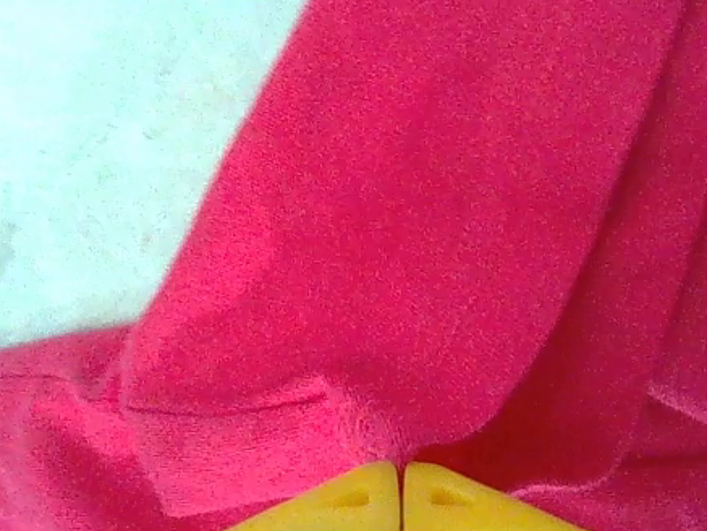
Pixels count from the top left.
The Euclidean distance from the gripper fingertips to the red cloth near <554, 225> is 50 millimeters.
